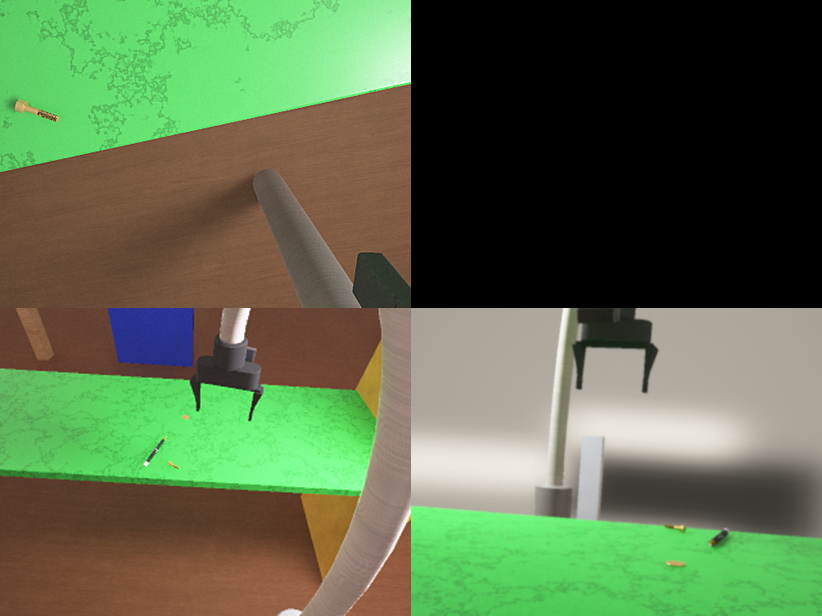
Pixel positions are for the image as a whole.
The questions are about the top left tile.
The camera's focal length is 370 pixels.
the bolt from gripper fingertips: 251 mm
